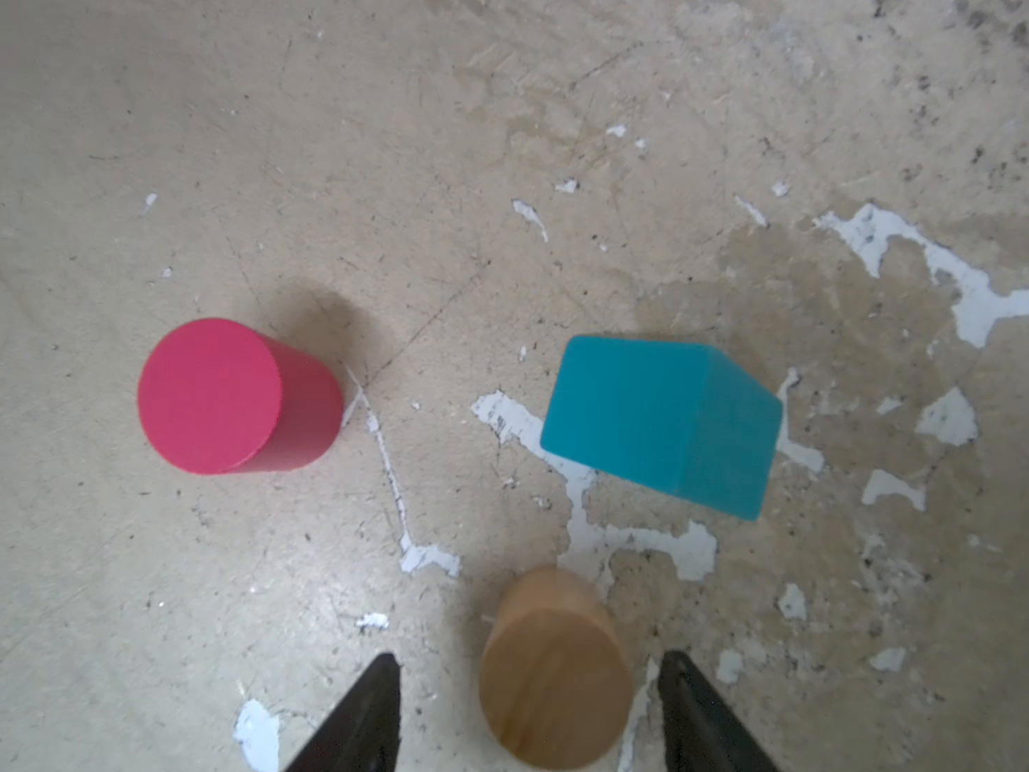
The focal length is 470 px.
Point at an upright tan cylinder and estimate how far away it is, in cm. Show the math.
Location: (556, 672)
Edge pixels: (479, 699), (619, 643)
Span in pixels = sqrt((619 - 479)^2 + (699 - 643)^2) = 151 px
Actual span: about 2.9 cm
Depth = focal length * actual span / span in pixels = 470 * 2.9 / 151 = 9.0 cm
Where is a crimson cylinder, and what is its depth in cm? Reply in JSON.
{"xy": [231, 397], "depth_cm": 9.4}
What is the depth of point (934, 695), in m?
0.116
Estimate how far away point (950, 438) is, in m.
0.121
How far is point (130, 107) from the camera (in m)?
0.132
